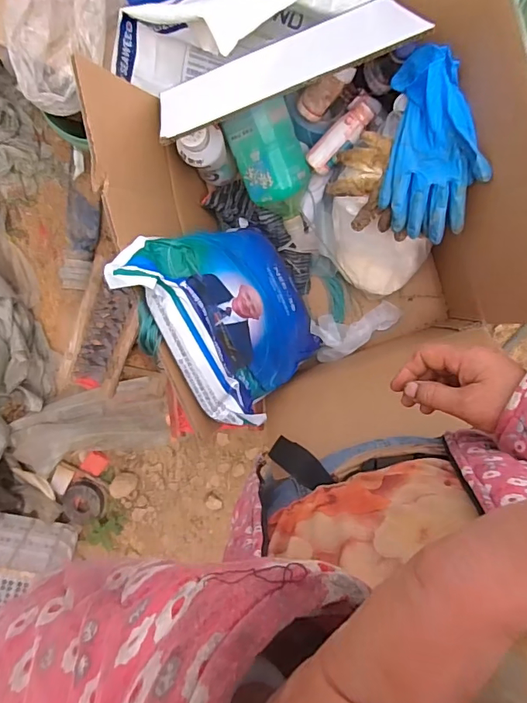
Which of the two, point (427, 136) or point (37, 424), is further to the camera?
point (37, 424)

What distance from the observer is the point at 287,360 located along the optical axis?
695 mm

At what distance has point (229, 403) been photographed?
21.67 inches

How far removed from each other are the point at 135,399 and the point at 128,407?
0.093ft

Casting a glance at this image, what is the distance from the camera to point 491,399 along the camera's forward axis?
369 mm

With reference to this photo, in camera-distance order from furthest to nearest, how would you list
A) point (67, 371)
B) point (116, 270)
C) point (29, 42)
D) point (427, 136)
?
1. point (67, 371)
2. point (29, 42)
3. point (427, 136)
4. point (116, 270)

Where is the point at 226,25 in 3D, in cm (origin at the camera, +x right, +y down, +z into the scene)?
(-5.2, -45.6, 65.7)

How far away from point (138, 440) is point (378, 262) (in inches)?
35.38

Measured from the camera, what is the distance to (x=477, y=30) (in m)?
0.52

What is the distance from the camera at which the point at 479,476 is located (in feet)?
1.08

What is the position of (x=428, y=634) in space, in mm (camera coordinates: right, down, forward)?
(24, 42, 69)

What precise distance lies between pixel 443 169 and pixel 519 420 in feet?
1.14

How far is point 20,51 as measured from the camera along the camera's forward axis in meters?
0.87

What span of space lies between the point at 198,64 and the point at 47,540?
1218 mm

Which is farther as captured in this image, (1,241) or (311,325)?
(1,241)

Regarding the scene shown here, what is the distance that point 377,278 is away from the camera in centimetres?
75.1

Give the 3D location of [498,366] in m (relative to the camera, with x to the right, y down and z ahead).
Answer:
(0.189, 0.012, 0.375)

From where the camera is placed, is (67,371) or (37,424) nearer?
(67,371)

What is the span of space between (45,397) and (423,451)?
115.7 centimetres

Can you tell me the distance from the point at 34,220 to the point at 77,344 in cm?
50.4

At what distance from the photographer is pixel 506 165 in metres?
0.54

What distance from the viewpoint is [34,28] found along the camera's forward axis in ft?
2.85

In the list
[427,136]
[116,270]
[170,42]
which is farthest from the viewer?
[170,42]
